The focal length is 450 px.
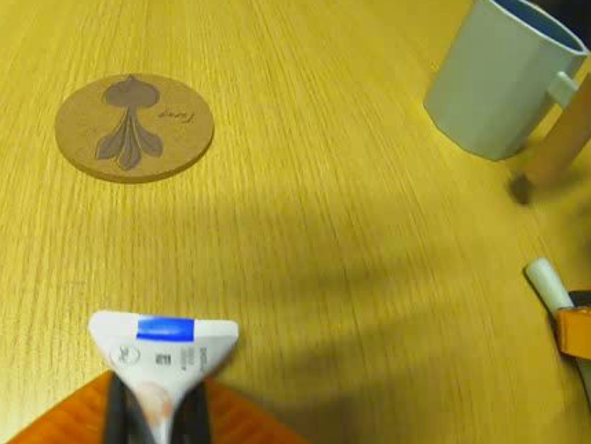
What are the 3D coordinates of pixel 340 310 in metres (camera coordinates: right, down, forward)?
(0.020, 0.041, 0.180)

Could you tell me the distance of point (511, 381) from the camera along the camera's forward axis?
182 millimetres

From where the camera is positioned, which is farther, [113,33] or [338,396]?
[113,33]

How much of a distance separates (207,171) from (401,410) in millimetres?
148

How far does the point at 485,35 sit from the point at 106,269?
9.18 inches

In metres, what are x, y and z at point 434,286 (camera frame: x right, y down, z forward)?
(0.067, 0.033, 0.200)

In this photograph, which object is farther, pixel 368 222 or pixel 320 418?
pixel 368 222

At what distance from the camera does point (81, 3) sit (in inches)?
11.01

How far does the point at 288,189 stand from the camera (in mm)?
210

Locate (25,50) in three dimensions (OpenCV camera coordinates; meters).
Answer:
(-0.169, -0.131, 0.229)

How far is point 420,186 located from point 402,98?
3.33 inches

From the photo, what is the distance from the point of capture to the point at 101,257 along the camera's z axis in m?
0.164

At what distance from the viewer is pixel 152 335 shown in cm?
14.3

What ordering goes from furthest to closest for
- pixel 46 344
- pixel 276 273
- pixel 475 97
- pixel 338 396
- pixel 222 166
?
pixel 475 97, pixel 222 166, pixel 276 273, pixel 338 396, pixel 46 344

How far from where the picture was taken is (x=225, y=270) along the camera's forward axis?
17.6 cm

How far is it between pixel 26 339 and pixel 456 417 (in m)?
0.179

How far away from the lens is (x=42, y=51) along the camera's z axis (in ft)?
0.758

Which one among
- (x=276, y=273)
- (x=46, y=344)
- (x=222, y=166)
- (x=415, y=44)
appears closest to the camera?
(x=46, y=344)

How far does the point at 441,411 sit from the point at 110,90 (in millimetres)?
243

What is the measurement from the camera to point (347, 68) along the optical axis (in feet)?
0.950

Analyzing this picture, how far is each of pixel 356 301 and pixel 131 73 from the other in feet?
0.623

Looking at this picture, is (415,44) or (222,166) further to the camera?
(415,44)

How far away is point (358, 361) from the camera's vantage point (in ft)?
0.552
